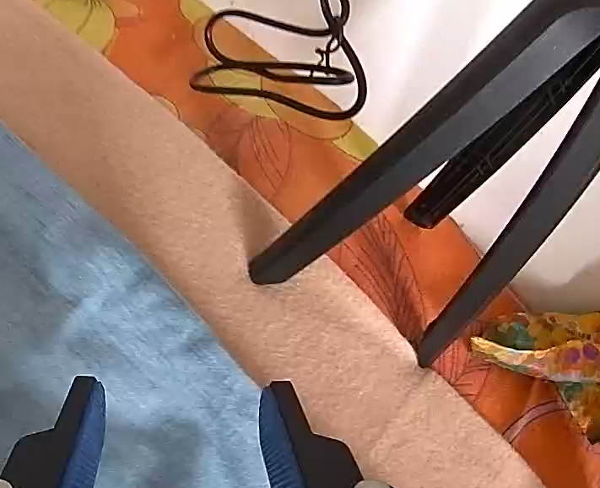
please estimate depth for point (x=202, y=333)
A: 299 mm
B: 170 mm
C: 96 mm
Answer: B: 170 mm
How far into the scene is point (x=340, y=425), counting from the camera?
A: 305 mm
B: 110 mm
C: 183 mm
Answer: C: 183 mm
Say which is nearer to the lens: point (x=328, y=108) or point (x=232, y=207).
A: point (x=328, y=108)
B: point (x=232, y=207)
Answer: B: point (x=232, y=207)
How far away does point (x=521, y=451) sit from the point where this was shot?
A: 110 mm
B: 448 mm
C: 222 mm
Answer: C: 222 mm
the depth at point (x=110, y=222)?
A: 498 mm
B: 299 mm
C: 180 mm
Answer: C: 180 mm
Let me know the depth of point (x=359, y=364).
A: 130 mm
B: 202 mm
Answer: B: 202 mm
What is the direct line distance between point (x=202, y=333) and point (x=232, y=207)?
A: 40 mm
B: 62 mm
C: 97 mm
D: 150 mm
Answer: B: 62 mm
